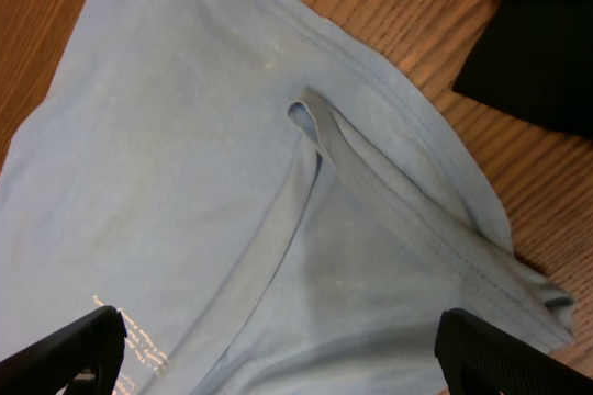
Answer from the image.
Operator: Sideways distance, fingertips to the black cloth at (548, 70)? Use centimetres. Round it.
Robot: Best guess: 12 cm to the right.
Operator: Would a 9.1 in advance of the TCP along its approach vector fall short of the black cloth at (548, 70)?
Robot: no
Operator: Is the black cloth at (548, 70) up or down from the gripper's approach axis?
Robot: It's up.
